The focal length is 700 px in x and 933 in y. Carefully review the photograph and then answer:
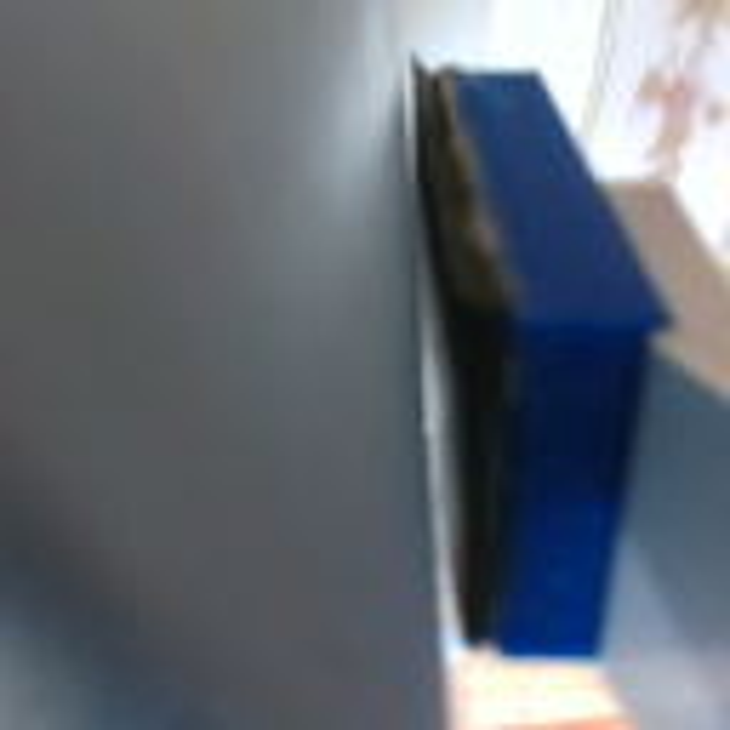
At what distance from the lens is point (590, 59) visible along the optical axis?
0.51 m

